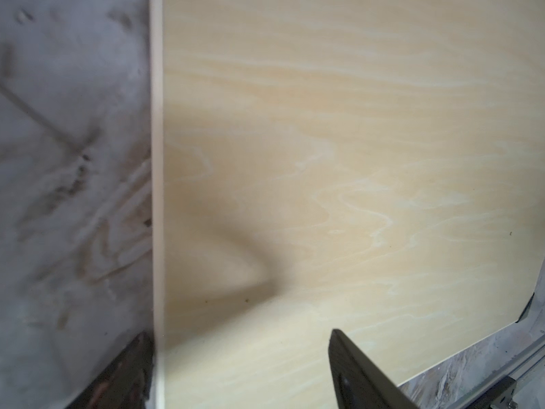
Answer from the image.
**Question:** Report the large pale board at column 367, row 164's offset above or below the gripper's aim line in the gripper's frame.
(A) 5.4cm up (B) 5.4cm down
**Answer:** A

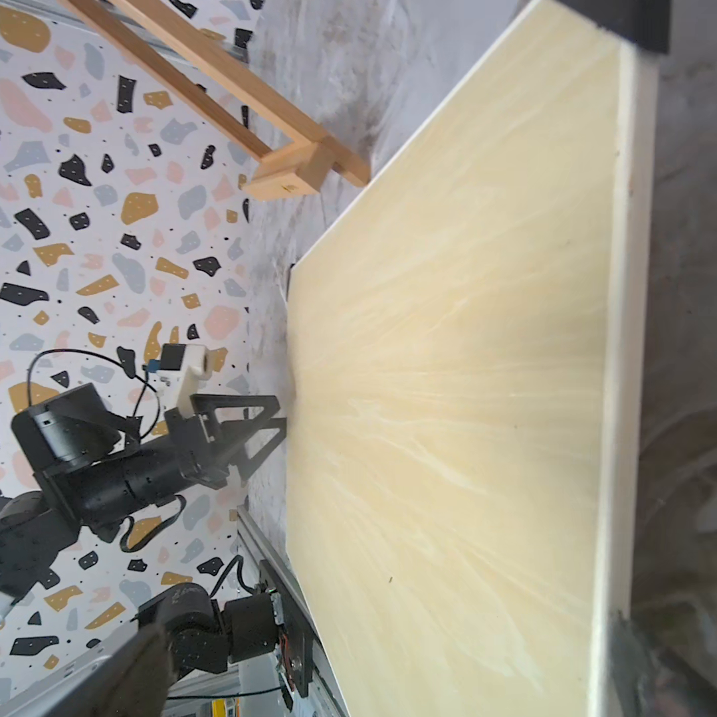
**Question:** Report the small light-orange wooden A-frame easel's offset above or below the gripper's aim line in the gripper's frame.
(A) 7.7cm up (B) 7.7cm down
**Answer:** A

